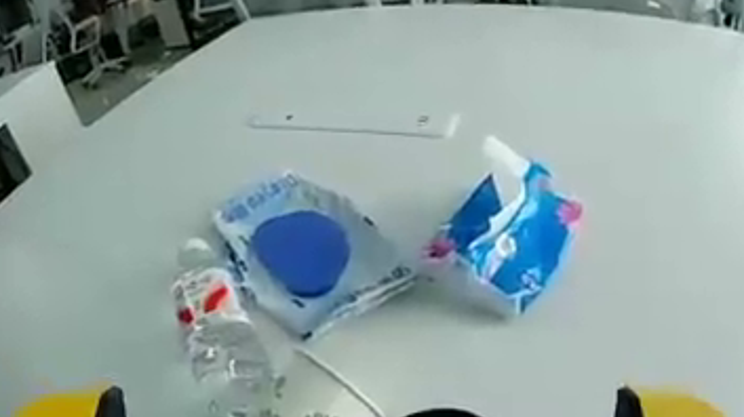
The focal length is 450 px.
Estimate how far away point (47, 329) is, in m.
0.387
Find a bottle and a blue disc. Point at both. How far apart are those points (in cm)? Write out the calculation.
Bottle: pixel (199, 302), depth ≈ 31.1 cm
Blue disc: pixel (302, 249), depth ≈ 40.2 cm
Offset across the image ≈ 7.4 cm
Depth offset = 40.2 - 31.1 = 9.1 cm
Straight-line distance = √(offset across the image² + depth offset²) = √(7.4² + 9.1²) = 11.7 cm
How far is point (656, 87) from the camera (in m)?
0.551
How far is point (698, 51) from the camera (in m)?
0.635
